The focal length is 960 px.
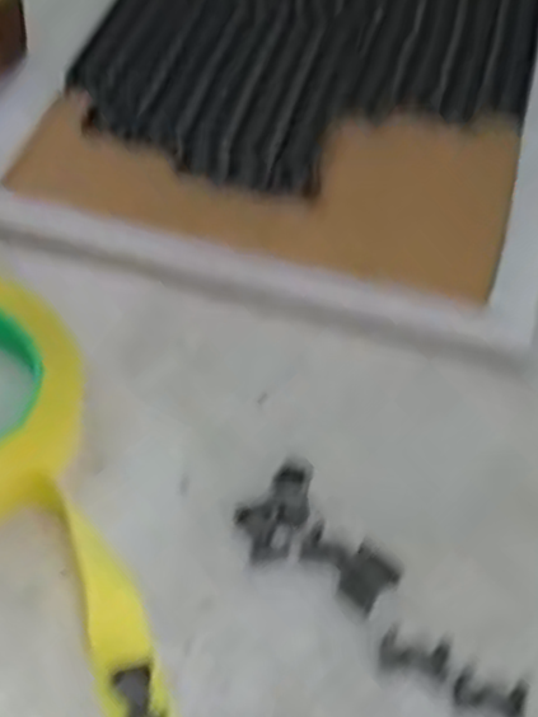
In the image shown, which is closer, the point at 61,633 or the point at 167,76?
the point at 61,633

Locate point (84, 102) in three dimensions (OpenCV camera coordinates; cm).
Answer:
(-8.9, -12.1, 48.0)

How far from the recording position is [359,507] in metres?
0.352

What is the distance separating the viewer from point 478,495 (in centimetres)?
36.7

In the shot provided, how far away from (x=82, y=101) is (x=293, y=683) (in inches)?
11.95

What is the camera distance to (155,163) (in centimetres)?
46.2

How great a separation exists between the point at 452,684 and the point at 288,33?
0.351 m

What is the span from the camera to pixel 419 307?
0.415 metres

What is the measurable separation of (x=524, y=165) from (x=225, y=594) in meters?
0.264

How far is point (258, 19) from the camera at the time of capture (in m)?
0.531

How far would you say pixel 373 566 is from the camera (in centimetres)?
33.9

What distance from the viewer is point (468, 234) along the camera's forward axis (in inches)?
17.93

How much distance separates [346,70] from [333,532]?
0.879 feet

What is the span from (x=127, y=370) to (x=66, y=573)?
0.091 meters

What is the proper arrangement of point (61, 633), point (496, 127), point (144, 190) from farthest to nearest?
point (496, 127) > point (144, 190) > point (61, 633)

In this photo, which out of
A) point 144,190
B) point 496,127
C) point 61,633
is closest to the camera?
point 61,633

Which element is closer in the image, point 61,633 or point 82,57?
point 61,633

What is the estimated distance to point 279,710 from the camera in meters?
0.304

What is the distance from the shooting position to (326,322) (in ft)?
1.342

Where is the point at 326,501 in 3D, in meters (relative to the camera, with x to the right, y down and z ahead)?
(0.021, 0.053, 0.350)

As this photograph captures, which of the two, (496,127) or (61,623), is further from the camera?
(496,127)

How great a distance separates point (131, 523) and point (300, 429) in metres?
0.079

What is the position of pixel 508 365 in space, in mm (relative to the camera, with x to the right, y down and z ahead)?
(98, 4, 406)
